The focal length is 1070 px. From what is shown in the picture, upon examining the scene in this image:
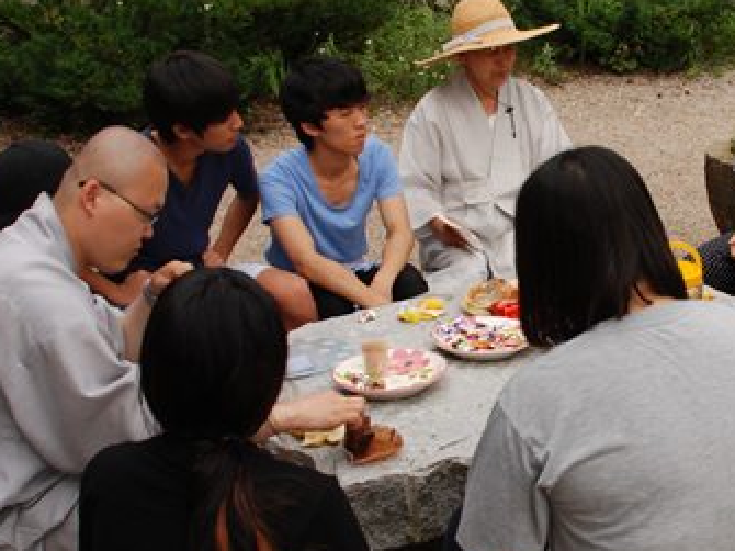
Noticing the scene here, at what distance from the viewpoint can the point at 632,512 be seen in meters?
1.91

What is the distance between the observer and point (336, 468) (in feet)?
8.79

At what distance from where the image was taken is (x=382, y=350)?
9.87ft

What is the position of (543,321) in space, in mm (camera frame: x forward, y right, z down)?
(2092, 349, 92)

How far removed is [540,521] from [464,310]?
1536 millimetres

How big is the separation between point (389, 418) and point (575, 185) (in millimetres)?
1113

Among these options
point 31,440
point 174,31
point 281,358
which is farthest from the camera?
point 174,31

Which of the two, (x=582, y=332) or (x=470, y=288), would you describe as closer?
(x=582, y=332)

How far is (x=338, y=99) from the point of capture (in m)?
3.80

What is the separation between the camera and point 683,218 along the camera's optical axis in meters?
6.24

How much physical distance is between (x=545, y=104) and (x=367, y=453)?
2.25 metres

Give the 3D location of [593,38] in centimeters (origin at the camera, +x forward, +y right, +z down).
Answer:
(919, 198, -209)

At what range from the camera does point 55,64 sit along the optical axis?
25.3 feet

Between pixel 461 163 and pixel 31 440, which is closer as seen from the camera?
pixel 31 440

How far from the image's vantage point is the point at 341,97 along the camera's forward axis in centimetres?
380

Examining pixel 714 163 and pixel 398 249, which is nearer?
pixel 398 249

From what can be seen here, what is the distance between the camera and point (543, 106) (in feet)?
14.7

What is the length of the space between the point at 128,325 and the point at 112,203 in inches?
22.1

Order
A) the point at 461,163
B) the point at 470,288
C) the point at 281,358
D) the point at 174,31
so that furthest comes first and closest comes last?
the point at 174,31 → the point at 461,163 → the point at 470,288 → the point at 281,358

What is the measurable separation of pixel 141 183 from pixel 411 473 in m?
0.95

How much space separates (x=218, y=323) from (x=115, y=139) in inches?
36.3

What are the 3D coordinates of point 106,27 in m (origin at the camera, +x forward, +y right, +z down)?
(8.11, -1.85, -1.79)

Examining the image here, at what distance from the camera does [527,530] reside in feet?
6.75
